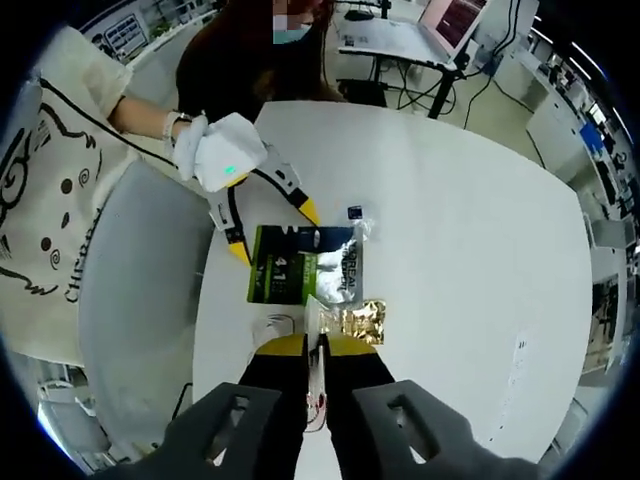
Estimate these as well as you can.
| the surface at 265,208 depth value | 33 centimeters |
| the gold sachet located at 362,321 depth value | 27 centimeters |
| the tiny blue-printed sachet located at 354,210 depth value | 32 centimeters |
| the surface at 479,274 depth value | 27 centimeters |
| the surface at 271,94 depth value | 51 centimeters |
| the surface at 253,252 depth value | 30 centimeters |
